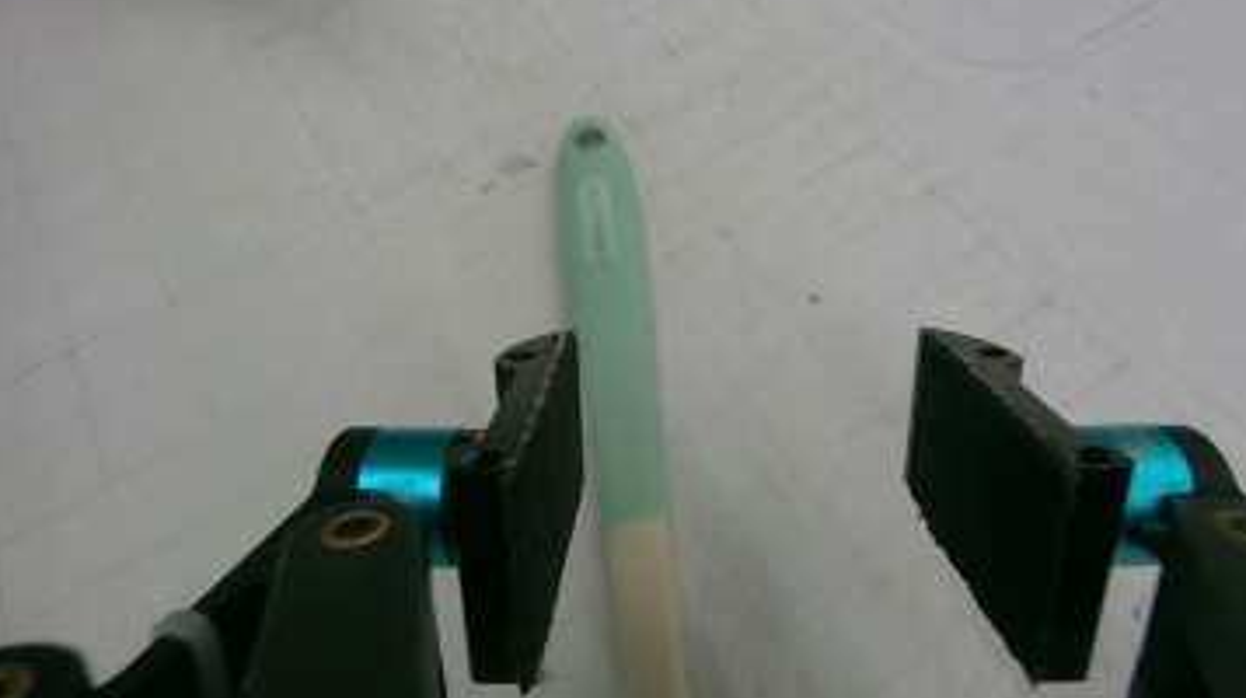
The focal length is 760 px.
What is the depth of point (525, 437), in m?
0.075
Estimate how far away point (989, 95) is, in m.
0.197
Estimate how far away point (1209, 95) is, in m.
0.193
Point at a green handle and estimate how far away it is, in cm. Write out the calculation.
Location: (602, 204)
Edge pixels: (577, 325), (650, 317)
Span in pixels = sqrt((650 - 577)^2 + (325 - 317)^2) = 73 px
Actual span ≈ 1.6 cm
Depth = focal length * actual span / span in pixels = 760 * 1.6 / 73 = 16.7 cm
